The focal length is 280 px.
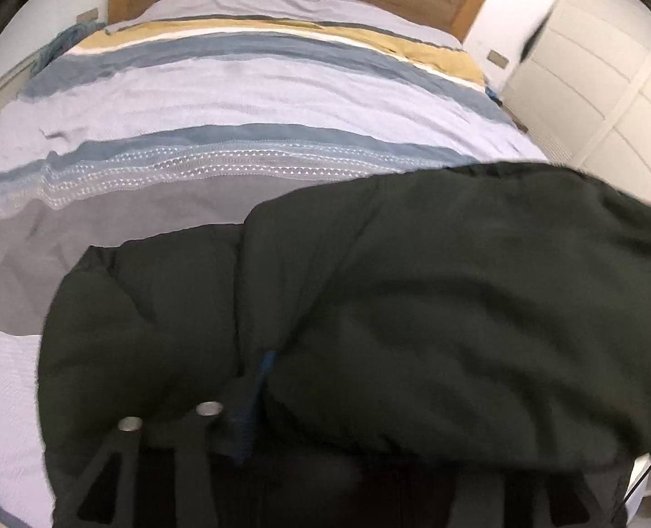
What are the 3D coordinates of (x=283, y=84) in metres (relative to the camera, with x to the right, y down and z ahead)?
(-0.072, -0.304, 0.397)

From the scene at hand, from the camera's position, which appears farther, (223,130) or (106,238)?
(223,130)

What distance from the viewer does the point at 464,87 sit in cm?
78.9

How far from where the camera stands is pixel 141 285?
4.88 inches

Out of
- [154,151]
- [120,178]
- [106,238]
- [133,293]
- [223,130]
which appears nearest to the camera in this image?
[133,293]

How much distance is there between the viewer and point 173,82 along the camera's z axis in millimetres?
353

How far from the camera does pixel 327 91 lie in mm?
412

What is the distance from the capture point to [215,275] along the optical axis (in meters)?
0.137

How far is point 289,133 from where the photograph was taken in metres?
0.316

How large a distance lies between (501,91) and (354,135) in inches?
68.86

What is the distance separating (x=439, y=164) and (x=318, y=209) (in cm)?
28.9

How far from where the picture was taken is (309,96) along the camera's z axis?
0.388m

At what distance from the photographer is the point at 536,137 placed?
1127 millimetres

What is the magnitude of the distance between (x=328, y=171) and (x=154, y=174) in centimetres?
18.6

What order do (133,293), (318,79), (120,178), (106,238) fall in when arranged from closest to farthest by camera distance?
1. (133,293)
2. (106,238)
3. (120,178)
4. (318,79)

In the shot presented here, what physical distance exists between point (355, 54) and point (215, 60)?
392mm

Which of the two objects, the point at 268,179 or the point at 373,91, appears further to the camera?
the point at 373,91

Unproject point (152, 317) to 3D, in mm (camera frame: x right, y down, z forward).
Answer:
(-85, 25, 116)

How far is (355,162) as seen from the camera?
312 mm

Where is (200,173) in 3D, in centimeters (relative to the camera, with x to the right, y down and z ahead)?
(-12.4, -9.2, 25.0)

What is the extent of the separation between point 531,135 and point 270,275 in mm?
1756

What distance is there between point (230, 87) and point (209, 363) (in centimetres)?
42.4

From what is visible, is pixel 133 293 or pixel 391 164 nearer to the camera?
pixel 133 293
